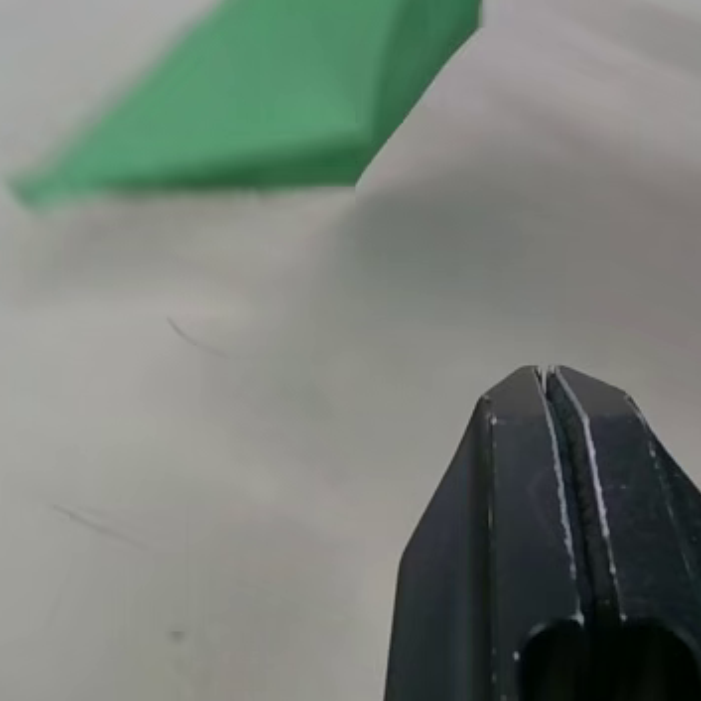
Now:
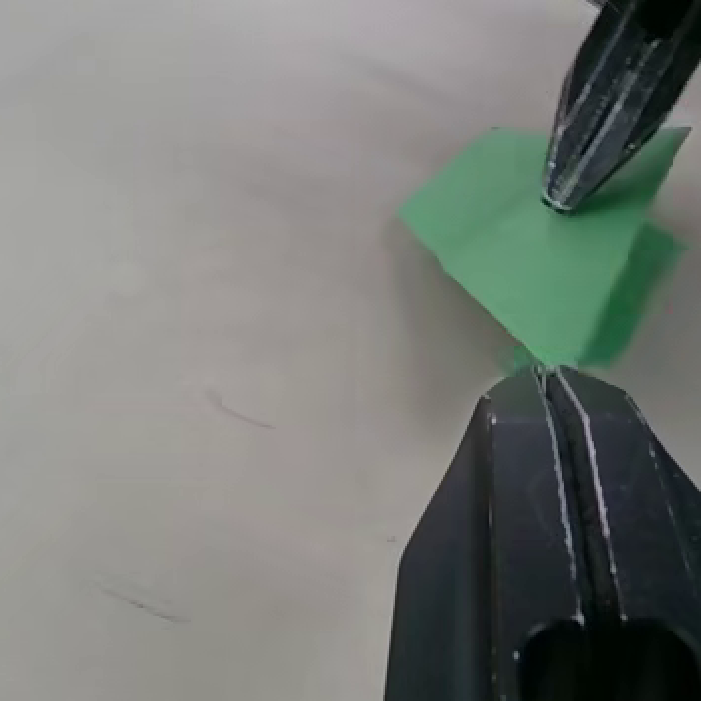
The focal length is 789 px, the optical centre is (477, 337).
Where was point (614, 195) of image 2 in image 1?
moved
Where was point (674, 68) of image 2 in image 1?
moved
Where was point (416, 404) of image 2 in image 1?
[384, 353]
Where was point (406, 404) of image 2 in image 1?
[373, 352]
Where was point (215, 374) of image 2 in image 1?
[181, 307]
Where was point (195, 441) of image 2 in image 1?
[152, 370]
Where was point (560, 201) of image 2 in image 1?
moved
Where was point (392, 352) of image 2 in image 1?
[365, 301]
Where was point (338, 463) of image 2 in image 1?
[297, 404]
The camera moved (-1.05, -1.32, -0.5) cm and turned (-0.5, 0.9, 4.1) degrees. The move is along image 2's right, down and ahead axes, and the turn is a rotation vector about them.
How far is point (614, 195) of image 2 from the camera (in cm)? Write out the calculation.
Same point in image 1: it moved, so can't triangulate
Depth ≈ 23.6 cm
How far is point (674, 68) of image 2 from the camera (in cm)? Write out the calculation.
Same point in image 1: it moved, so can't triangulate
Depth ≈ 21.6 cm
